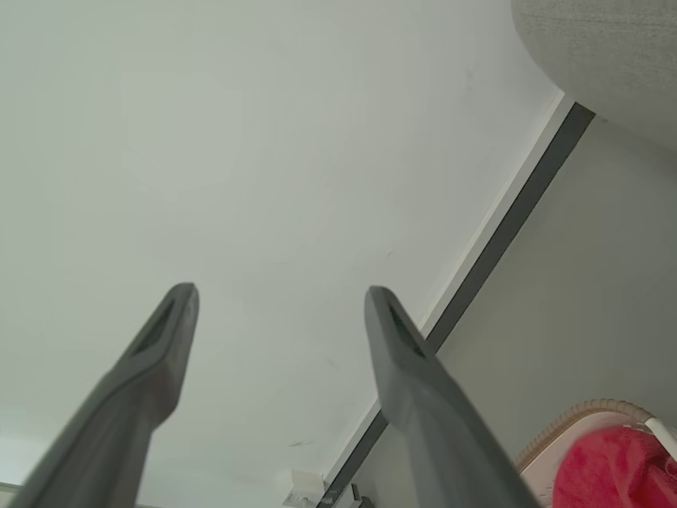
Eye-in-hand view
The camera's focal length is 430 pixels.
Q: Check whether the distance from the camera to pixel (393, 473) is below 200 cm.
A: Yep
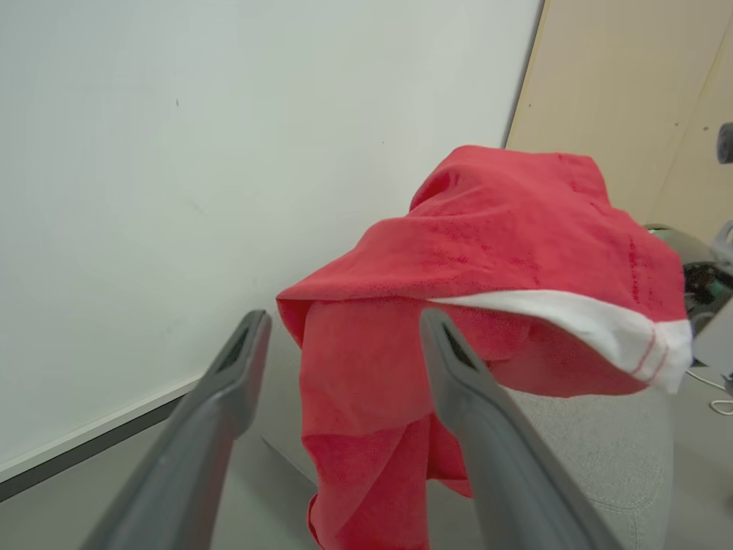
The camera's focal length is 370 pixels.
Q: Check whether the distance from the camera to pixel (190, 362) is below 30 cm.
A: Nope
